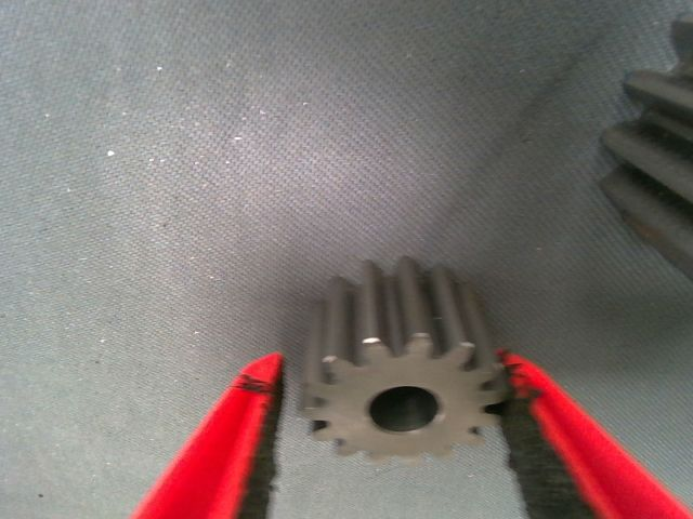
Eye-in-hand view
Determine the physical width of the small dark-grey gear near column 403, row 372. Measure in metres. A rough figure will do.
roughly 0.04 m
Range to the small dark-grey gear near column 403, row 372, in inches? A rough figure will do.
roughly 3 in
